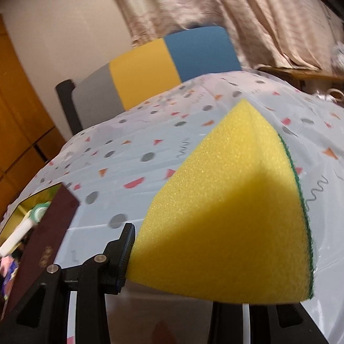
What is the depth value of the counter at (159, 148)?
33.7 cm

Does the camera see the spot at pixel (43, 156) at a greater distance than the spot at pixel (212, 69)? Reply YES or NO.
YES

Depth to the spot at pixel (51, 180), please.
44.8 cm

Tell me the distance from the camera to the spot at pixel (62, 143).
135.8 cm

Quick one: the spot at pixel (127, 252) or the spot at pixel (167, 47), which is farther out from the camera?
the spot at pixel (167, 47)

